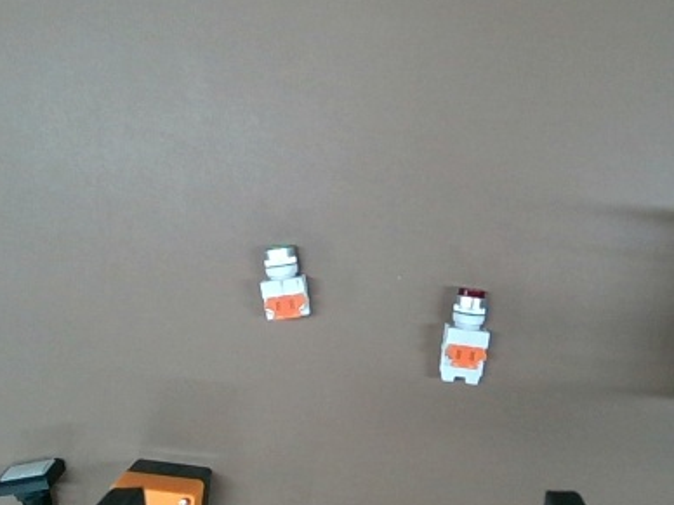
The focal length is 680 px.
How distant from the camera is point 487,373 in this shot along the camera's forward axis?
60.6cm

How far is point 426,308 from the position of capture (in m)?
0.604

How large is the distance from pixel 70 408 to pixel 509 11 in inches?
20.89

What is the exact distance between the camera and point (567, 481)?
608 mm

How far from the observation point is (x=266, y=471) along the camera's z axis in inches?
24.44

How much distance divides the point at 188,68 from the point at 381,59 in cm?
16.8

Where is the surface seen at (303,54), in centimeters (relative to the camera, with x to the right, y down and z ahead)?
(-2.9, -17.2, 59.6)

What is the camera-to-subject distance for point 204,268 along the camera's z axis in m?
0.612

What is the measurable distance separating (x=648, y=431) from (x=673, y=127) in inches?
11.03

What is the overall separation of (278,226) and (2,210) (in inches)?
9.60

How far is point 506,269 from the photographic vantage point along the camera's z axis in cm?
59.9

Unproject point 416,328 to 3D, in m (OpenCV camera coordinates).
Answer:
(0.072, 0.070, 0.606)

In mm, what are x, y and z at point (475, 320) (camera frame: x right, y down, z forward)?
(120, 59, 574)

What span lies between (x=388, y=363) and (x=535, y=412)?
0.474 ft

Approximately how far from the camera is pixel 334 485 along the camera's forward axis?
24.35 inches

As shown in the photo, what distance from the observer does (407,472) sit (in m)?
0.615

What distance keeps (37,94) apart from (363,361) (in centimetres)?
37.0

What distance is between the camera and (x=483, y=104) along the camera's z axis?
1.940 ft
